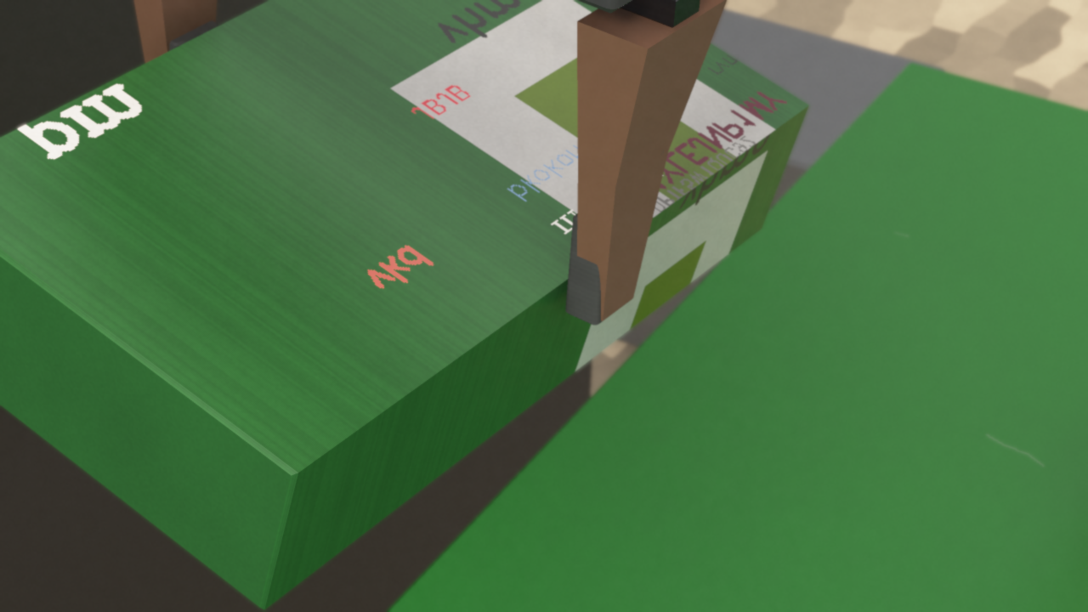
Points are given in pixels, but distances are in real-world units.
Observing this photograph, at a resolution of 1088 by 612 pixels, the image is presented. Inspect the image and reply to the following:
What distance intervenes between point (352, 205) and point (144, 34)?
2.82 inches

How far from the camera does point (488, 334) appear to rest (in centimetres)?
45.9

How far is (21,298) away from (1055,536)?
468 mm

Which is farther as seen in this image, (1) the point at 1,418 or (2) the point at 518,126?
(1) the point at 1,418

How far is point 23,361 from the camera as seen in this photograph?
45.5cm

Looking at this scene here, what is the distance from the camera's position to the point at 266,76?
0.501m

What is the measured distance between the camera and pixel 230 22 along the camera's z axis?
512 mm

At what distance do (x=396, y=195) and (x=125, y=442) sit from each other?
0.246ft

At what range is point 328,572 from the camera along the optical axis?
43.27 inches

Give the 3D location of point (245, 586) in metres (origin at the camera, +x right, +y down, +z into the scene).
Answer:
(-0.054, 0.050, 0.444)

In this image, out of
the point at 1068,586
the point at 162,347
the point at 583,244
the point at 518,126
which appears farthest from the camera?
the point at 1068,586

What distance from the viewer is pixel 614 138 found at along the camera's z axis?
44.8 cm

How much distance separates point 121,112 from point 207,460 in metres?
0.084

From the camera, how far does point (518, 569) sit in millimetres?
803

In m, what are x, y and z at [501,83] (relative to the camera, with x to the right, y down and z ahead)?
(-0.009, -0.047, 0.518)

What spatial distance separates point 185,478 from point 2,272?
5.0 centimetres

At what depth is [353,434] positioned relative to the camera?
43.2 centimetres

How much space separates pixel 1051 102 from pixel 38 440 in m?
0.469

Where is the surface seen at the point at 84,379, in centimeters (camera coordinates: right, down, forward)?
(-8.3, 1.3, 44.6)

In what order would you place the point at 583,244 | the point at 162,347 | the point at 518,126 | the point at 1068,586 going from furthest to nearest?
the point at 1068,586 > the point at 518,126 > the point at 583,244 > the point at 162,347

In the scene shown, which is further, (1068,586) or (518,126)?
(1068,586)

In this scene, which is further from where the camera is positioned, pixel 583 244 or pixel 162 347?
pixel 583 244

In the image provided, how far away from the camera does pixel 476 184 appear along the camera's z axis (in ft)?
1.612
